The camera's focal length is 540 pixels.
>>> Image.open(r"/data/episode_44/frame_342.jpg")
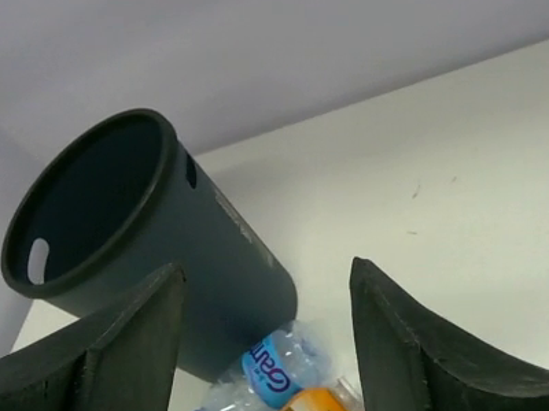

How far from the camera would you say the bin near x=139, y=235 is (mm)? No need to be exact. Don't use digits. four hundred ten millimetres
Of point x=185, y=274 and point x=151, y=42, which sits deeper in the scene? point x=151, y=42
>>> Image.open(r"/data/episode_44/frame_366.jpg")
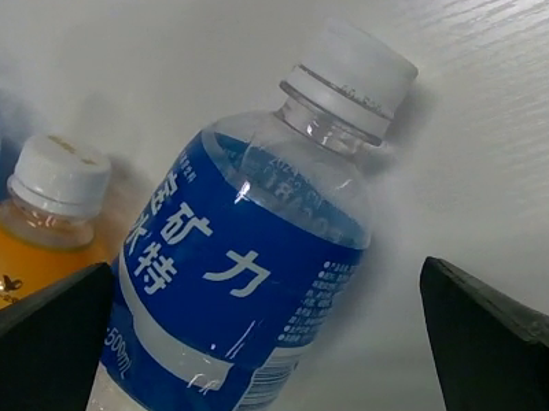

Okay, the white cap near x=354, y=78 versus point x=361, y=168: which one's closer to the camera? the white cap near x=354, y=78
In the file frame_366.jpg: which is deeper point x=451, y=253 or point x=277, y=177 point x=451, y=253
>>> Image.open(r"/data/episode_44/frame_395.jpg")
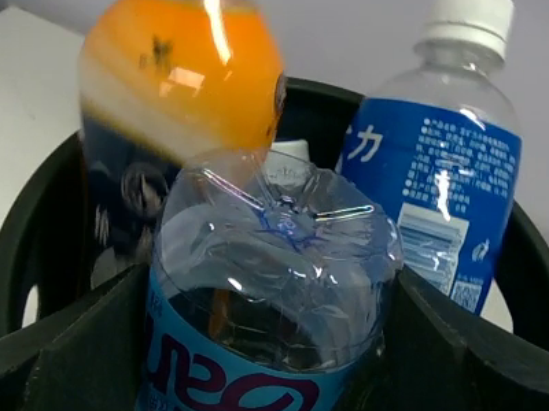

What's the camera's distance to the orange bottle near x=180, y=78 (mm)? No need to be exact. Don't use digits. one hundred fifty-five millimetres
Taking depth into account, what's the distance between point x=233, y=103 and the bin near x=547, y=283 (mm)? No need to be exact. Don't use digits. one hundred thirty-five millimetres
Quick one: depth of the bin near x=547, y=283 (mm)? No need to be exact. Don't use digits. two hundred millimetres
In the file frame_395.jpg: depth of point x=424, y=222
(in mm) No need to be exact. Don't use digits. one hundred eighty millimetres
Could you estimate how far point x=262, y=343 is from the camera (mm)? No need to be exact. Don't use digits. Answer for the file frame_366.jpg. one hundred forty millimetres
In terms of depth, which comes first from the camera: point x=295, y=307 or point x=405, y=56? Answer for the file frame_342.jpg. point x=295, y=307
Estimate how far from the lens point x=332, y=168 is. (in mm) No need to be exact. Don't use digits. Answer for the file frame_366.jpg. one hundred forty-three millimetres
